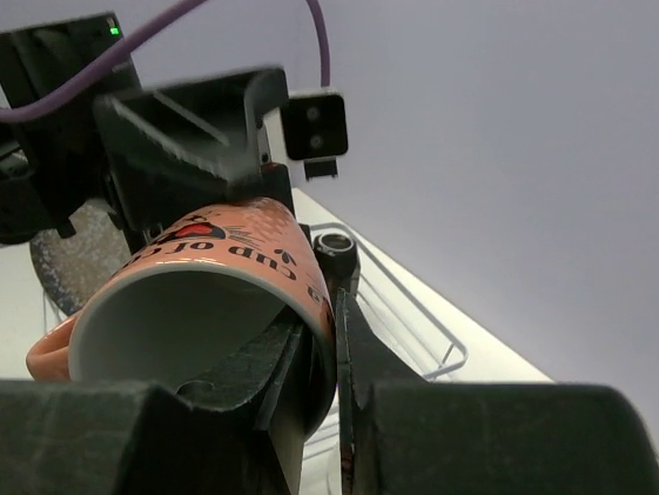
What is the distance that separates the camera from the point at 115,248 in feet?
1.786

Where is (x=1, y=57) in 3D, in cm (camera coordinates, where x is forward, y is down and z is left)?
(24.7, -10.1, 17.5)

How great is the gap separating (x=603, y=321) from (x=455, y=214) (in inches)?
9.81

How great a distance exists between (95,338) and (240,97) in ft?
0.453

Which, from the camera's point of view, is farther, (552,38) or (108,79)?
(552,38)

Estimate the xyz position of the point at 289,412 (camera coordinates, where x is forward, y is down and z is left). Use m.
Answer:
(0.074, 0.026, 0.006)

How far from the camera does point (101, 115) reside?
0.610ft

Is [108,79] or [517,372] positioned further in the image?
[517,372]

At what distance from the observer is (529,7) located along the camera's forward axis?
0.530 metres

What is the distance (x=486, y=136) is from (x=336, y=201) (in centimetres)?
38.3

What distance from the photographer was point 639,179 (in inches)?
18.98

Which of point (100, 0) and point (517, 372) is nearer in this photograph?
point (517, 372)

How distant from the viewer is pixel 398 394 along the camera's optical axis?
0.112 feet

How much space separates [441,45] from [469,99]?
8.9 cm

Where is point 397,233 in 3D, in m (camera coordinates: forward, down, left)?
(0.818, -0.025, -0.121)

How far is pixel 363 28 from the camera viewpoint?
757 millimetres

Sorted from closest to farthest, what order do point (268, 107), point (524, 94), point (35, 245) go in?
point (268, 107)
point (35, 245)
point (524, 94)

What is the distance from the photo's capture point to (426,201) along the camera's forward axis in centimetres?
74.1

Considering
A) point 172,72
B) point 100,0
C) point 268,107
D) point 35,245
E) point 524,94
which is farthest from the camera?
point 172,72

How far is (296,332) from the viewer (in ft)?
0.354

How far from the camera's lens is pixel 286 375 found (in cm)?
8.5

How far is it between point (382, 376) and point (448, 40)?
2.133 ft

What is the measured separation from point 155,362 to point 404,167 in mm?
659
